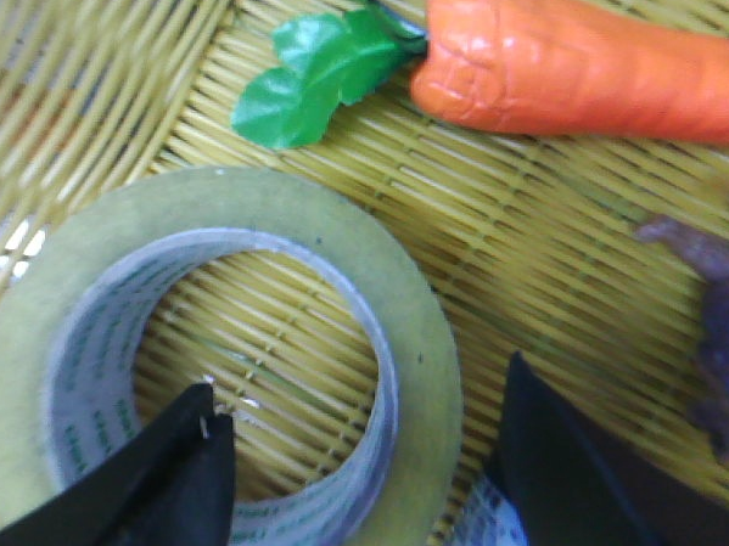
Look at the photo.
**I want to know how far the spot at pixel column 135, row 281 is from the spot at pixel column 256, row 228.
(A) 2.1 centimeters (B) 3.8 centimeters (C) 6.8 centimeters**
B

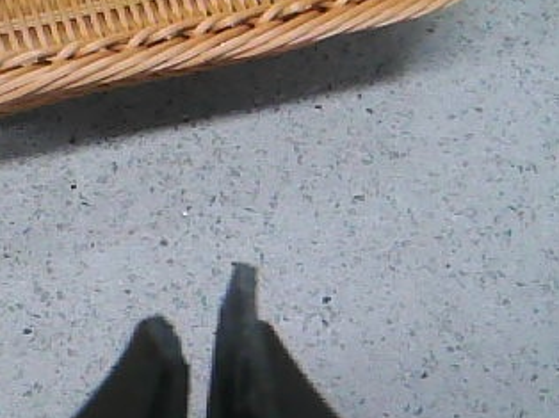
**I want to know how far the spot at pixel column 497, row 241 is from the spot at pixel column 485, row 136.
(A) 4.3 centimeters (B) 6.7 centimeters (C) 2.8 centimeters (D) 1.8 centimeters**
A

